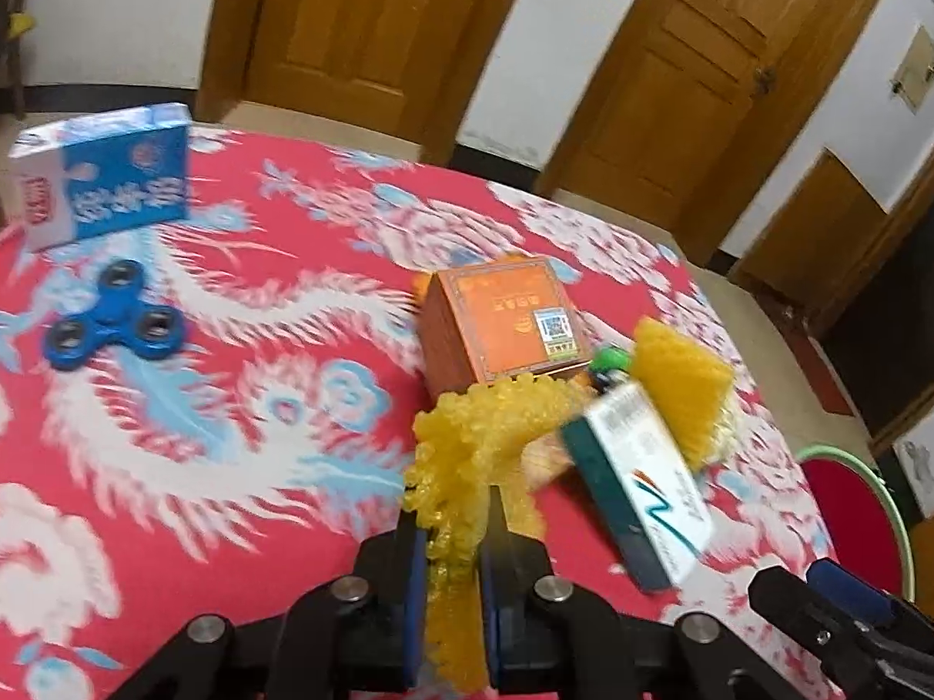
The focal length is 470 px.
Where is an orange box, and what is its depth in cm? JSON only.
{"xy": [503, 329], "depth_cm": 16.7}
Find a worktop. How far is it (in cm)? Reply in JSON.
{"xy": [172, 453], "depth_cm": 15.7}
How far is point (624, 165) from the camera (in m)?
1.892
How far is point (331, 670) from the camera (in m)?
0.057
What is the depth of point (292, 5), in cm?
129.8
